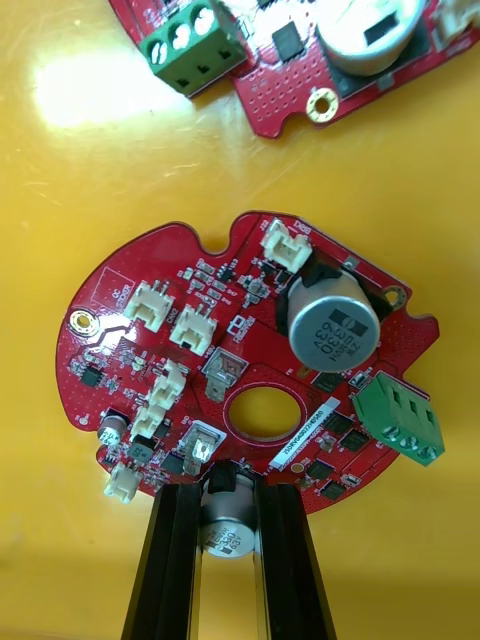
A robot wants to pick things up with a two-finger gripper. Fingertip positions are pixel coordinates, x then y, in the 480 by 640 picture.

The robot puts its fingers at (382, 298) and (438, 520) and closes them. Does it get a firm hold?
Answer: No

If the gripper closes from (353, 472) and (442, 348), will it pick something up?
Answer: Yes

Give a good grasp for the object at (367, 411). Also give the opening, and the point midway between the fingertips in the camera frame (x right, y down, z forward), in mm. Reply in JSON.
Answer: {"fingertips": [[359, 460], [443, 367]], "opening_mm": 32, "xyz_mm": [39, 25, 91]}

